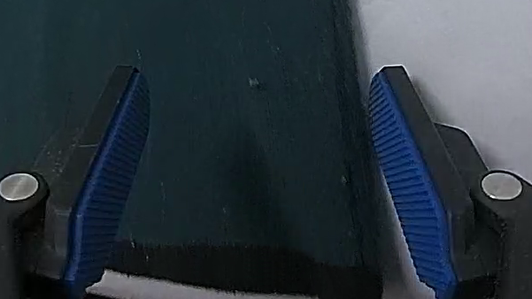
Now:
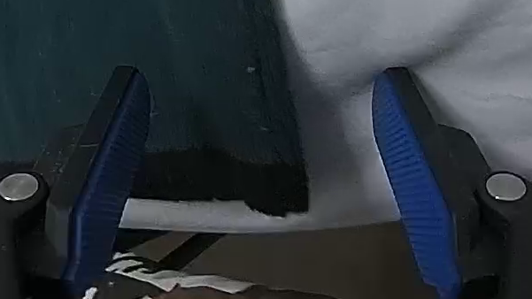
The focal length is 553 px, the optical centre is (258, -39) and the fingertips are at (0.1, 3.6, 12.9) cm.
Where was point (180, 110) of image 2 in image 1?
[261, 213]
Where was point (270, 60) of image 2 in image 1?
[359, 173]
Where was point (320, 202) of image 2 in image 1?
out of view
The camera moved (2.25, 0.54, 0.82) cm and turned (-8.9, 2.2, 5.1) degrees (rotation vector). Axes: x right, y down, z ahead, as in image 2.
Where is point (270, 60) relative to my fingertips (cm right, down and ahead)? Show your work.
In image 1: (359, 173)
Lens distortion: too large to triangulate
Depth ≈ 15.0 cm
Right of the camera = (x - centre x) · depth / focal length = (270 - 258) · 15.0 / 553 = 0.3 cm
Down from the camera = (y - centre y) · depth / focal length = (60 - (-39)) · 15.0 / 553 = 2.7 cm
Offset = (right, down, depth) - fingertips = (0.3, 2.7, 15.0) - (0.1, 3.6, 12.9) = (0.2, -0.9, 2.1) cm
Between the fingers? no
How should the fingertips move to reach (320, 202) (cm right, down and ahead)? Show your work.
In image 1: out of view, so can't triangulate
Depth ≈ 14.4 cm
Right of the camera ≈ 1.7 cm
Down from the camera ≈ 6.8 cm
Offset = (right, down, depth) - fingertips = (1.7, 6.8, 14.4) - (0.1, 3.6, 12.9) = (1.6, 3.2, 1.5) cm
Between the fingers? no
